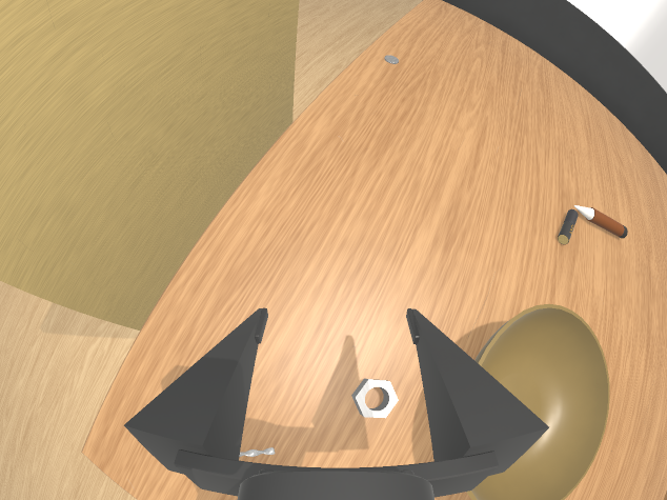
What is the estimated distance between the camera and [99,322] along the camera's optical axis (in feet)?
3.241

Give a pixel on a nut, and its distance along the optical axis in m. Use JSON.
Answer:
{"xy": [385, 403], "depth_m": 0.183}

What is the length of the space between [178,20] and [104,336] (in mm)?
1188

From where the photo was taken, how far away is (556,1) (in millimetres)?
338

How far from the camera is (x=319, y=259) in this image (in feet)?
0.734

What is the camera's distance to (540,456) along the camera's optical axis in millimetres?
171

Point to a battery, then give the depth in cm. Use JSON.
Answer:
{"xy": [567, 226], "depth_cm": 25.9}

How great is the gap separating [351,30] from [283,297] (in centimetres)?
248.6

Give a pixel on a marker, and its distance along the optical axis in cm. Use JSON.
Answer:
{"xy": [603, 221], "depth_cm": 27.3}

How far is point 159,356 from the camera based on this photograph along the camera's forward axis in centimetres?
18.1

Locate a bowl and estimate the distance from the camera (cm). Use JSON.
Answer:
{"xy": [556, 391], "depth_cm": 19.7}

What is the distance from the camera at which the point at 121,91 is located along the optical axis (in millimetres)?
360

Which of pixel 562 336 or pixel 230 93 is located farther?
pixel 230 93

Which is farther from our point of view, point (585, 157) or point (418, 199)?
point (585, 157)

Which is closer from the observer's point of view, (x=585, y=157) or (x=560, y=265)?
(x=560, y=265)

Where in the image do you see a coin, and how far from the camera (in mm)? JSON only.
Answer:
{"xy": [391, 59], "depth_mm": 333}

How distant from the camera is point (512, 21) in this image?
17.11 inches

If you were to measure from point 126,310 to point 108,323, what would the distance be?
53.7 cm

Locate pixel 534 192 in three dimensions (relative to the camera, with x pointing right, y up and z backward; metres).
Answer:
(0.228, 0.066, -0.285)

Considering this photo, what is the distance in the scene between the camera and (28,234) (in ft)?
0.983

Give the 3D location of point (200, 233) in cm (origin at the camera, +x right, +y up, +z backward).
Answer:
(-42.0, 5.3, -88.8)

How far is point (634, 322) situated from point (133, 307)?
1.042 metres
